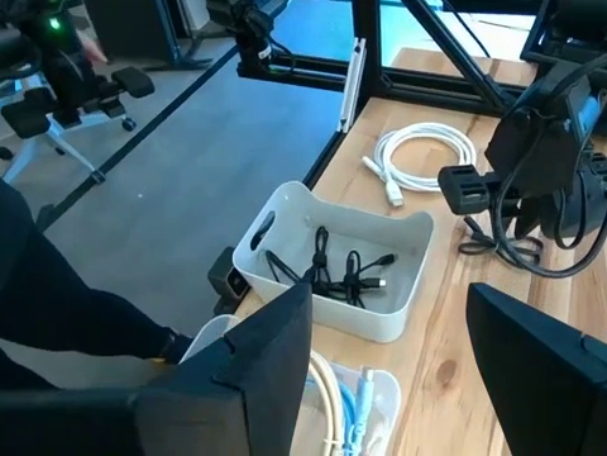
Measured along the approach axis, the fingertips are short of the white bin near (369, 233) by 0.39 m.
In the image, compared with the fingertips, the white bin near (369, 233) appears higher.
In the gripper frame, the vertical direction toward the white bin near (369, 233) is down.
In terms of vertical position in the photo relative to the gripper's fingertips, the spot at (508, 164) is further up.
